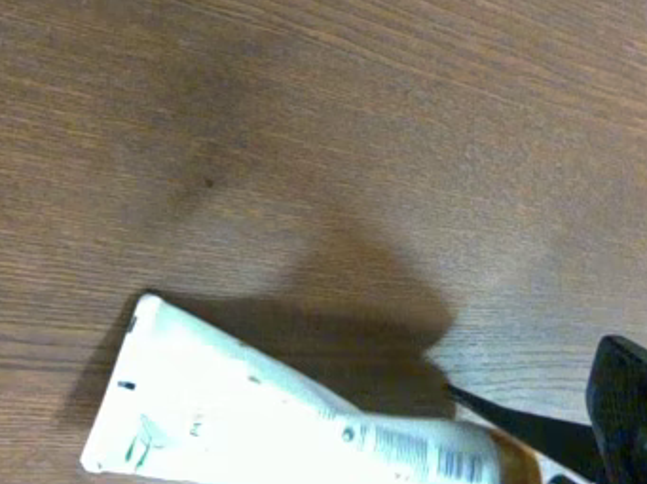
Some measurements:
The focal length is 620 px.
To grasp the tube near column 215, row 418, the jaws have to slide left.
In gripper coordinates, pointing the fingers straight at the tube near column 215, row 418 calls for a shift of 0.033 metres left and 0.155 metres down.
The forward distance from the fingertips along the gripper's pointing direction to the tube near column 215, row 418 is 0.126 metres.
